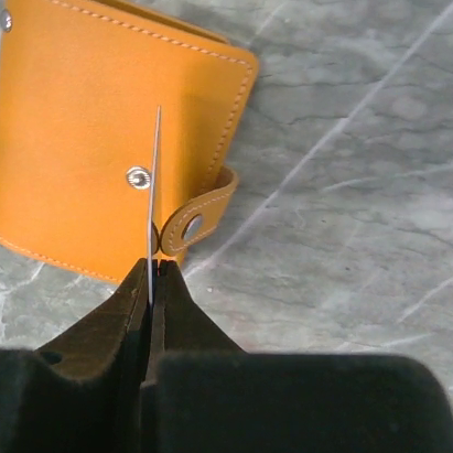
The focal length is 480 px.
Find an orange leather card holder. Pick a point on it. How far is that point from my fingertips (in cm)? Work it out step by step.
Where the fingertips would meet: pixel (156, 267), depth ≈ 14.9 cm
Orange leather card holder: pixel (103, 61), depth ≈ 14.6 cm
Forward = object depth - fingertip depth = 14.6 - 14.9 = -0.3 cm
Right of the fingertips ≈ -1.6 cm
Down from the fingertips ≈ -6.3 cm
Straight-line distance = √(forward² + right² + down²) = √((-0.3)² + (-1.6)² + (-6.3)²) = 6.5 cm
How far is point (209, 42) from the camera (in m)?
0.142
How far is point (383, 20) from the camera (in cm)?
13.9
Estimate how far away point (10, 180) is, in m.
0.178
